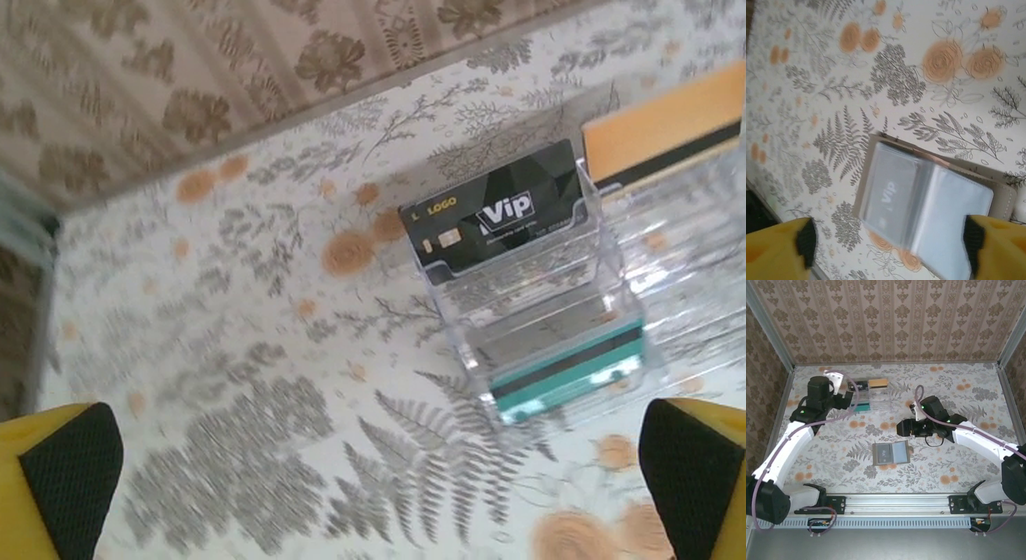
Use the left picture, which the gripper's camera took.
1. Compute the real length of the tan card at pixel 663,137. Round it.
About 0.09 m
